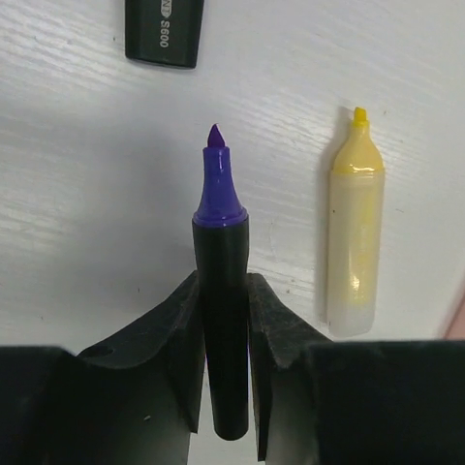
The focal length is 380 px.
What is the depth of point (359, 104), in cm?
15.7
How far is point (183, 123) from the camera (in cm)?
14.1
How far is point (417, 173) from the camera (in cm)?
17.5
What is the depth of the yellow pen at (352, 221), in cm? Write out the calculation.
True span: about 2.2 cm
Edges: (329, 221), (381, 223)
Span in the image = sqrt((381 - 329)^2 + (223 - 221)^2) = 52 px
Depth = focal length * true span / span in the image = 380 * 2.2 / 52 = 16.1 cm
